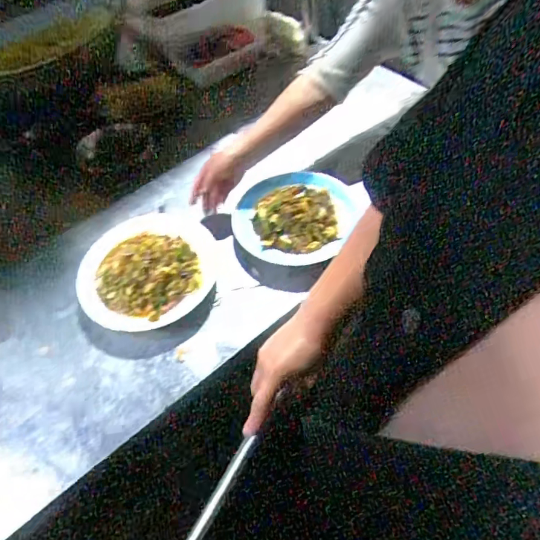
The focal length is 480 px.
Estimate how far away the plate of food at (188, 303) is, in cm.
89.5
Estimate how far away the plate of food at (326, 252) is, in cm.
93.9
